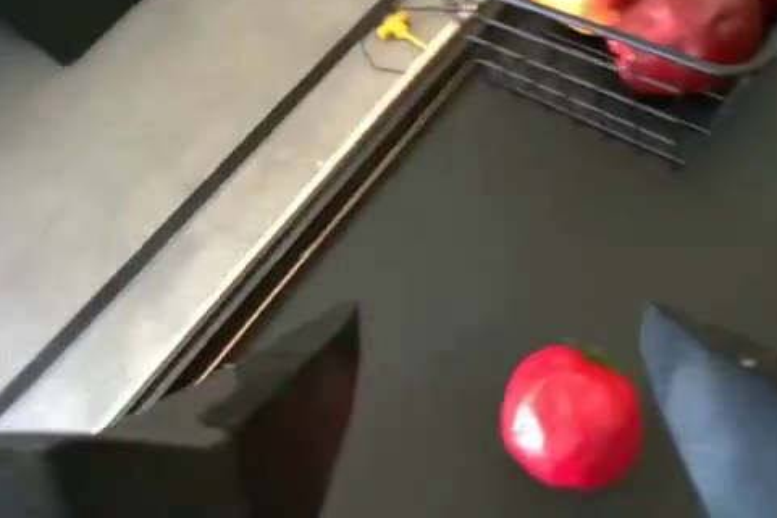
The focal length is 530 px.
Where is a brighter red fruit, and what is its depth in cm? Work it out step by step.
Position in the image: (569, 420)
Opposite edges: (507, 386), (637, 459)
Size in the image = sqrt((637 - 507)^2 + (459 - 386)^2) = 149 px
Actual size: about 6.7 cm
Depth = focal length * actual size / size in the image = 530 * 6.7 / 149 = 23.8 cm
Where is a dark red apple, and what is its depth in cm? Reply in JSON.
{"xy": [695, 16], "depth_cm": 30.2}
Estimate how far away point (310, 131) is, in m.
1.68
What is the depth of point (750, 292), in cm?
29.2
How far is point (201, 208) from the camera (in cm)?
166.9
